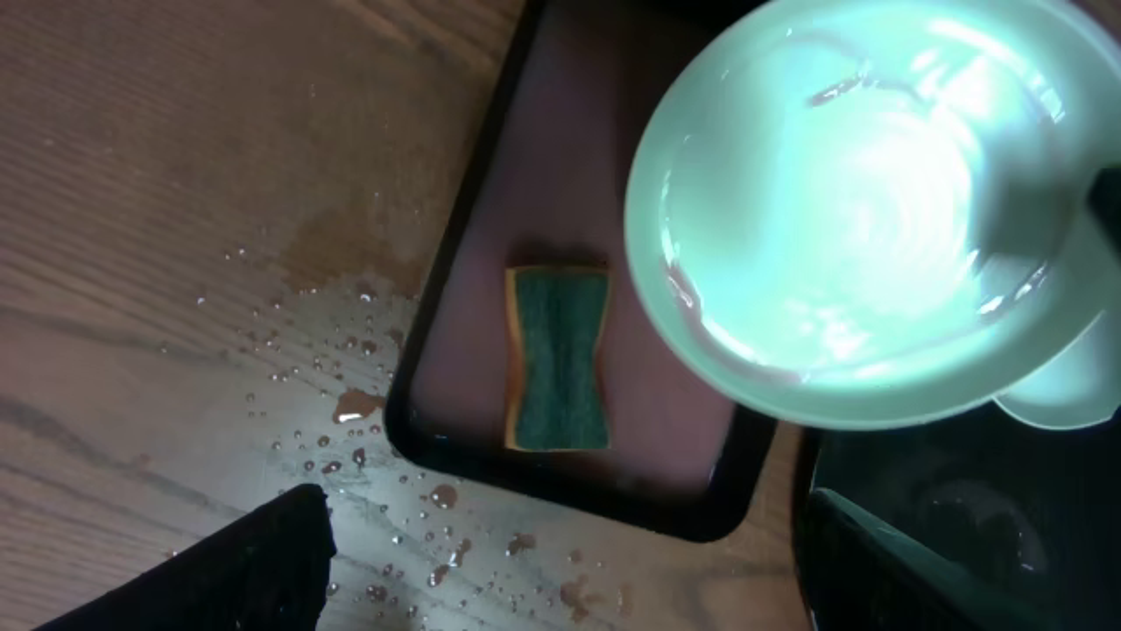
Q1. How wide do my fingers need to spread to hold the green sponge? Answer in millimetres. Digits only.
A1. 42

Q2. Roughly how long would you say the green sponge is? Answer in millimetres. Digits only.
A2. 89

Q3. Give me the range from the camera to the green sponge. Answer in millimetres. Digits only.
A3. 278

